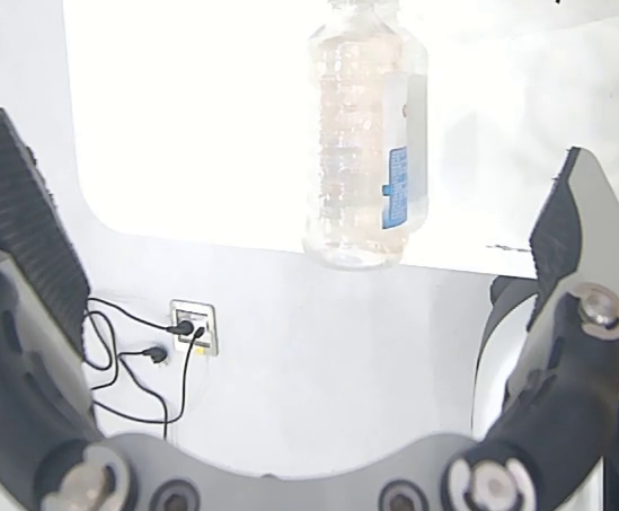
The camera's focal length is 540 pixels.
lens-to-pixel (284, 364) distance: 1172 mm
further back: pixel (387, 153) or pixel (389, 371): Pixel (389, 371)
pixel (452, 217) distance from pixel (387, 153): 76 mm
far object pixel (452, 217) vs pixel (247, 335): Pixel (247, 335)
pixel (484, 102) observed depth: 324 mm
pixel (159, 112) camera range: 410 mm
pixel (159, 112) to pixel (247, 335) dist: 817 mm
